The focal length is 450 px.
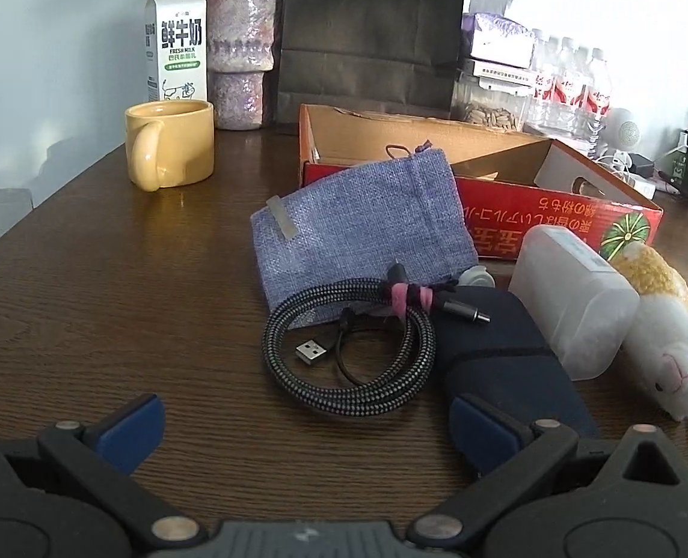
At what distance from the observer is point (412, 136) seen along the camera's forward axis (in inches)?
20.07

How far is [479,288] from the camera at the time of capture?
0.266 m

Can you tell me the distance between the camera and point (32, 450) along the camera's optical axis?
0.242ft

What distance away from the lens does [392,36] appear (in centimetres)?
57.2

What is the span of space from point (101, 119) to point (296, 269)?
2.237ft

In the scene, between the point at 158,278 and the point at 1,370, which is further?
the point at 158,278

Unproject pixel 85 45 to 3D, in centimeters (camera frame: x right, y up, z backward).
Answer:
(-46.4, 43.5, -64.1)

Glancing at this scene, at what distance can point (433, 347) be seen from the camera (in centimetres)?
22.3

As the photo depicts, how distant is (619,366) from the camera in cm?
25.2

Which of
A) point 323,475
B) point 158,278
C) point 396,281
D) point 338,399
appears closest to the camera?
point 323,475

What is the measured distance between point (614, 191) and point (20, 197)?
106.7cm

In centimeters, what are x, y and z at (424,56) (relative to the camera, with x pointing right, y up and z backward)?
(12.0, 31.8, -58.2)

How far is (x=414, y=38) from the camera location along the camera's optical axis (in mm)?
571

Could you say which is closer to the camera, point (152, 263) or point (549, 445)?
point (549, 445)

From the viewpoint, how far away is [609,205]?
325 millimetres

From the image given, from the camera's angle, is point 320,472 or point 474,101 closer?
point 320,472

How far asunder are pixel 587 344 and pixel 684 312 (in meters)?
0.071

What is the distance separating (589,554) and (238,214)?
14.78 inches

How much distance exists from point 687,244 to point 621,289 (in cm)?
43.4

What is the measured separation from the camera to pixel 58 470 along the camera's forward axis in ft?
0.227

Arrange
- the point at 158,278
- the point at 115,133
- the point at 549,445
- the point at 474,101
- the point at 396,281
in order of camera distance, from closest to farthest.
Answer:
1. the point at 549,445
2. the point at 396,281
3. the point at 158,278
4. the point at 474,101
5. the point at 115,133

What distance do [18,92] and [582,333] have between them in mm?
986

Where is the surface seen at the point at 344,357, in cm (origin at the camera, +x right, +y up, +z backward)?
(0.1, -4.3, -24.3)
